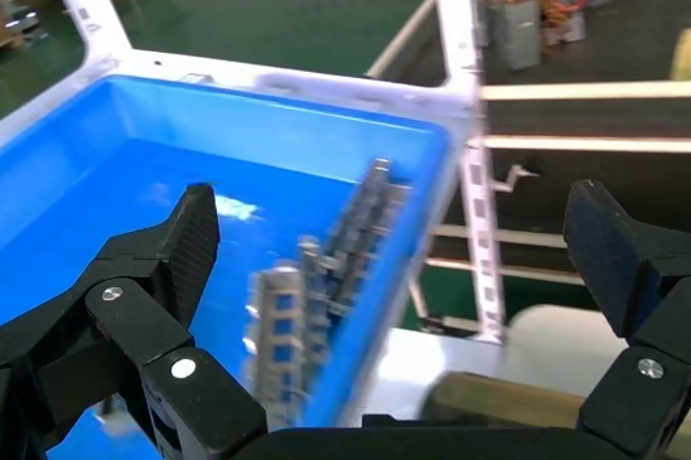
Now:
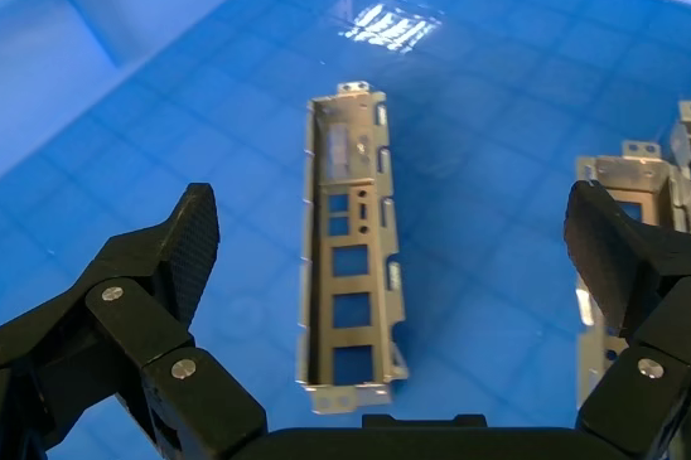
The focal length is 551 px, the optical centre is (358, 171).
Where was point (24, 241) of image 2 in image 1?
out of view
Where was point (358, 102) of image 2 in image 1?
hidden
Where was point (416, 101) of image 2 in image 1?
hidden
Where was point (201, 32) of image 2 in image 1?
[32, 228]
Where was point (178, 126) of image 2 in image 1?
[17, 294]
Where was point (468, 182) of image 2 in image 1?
[206, 298]
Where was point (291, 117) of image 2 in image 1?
hidden
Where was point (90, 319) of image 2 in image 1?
on the gripper
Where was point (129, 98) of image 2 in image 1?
out of view
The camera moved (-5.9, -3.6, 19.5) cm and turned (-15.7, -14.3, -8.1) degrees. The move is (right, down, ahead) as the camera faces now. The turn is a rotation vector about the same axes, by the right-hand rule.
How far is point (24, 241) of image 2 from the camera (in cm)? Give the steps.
In image 1: out of view, so can't triangulate
Estimated depth ≈ 25.5 cm
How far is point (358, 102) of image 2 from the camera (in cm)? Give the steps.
In image 1: hidden, so can't triangulate
Estimated depth ≈ 24.9 cm
